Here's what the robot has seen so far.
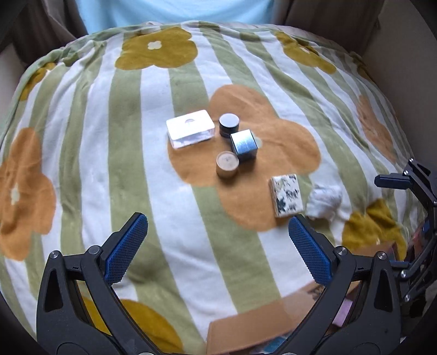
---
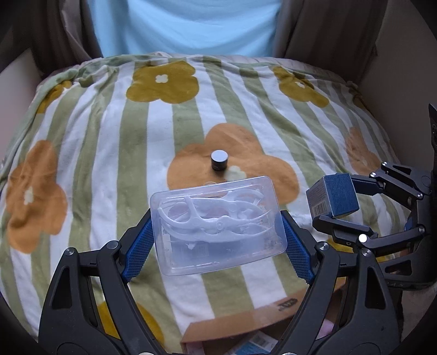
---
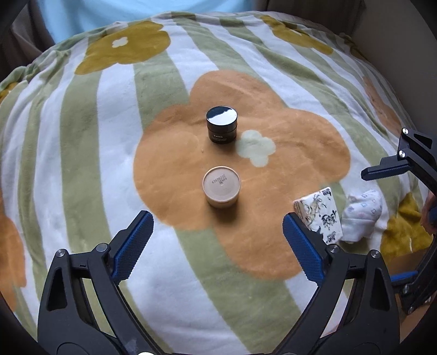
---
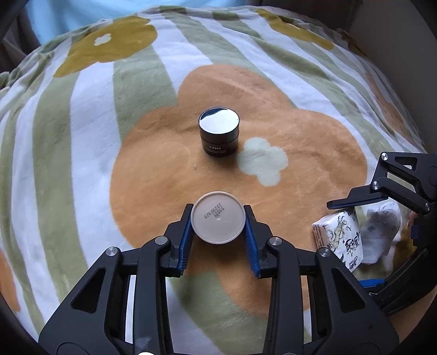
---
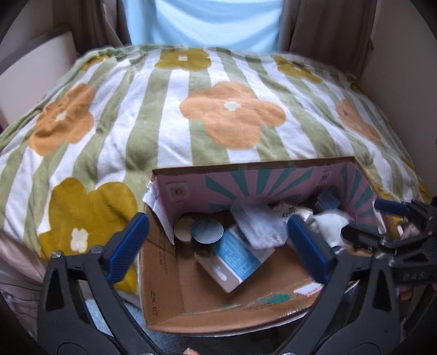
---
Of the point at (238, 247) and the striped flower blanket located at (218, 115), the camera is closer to the point at (238, 247).
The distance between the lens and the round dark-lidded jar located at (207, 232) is 18.5 centimetres.
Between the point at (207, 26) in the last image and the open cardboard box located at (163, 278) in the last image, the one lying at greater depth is the point at (207, 26) in the last image.
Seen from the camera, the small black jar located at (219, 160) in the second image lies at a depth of 34.2 centimetres.
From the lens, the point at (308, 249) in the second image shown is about 6.7 centimetres away.
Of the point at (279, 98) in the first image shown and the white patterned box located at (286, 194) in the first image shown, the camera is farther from the point at (279, 98) in the first image shown.
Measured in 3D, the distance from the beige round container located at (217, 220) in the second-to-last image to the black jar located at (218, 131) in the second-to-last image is 6.9 centimetres.
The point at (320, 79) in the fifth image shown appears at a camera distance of 63.2 centimetres.
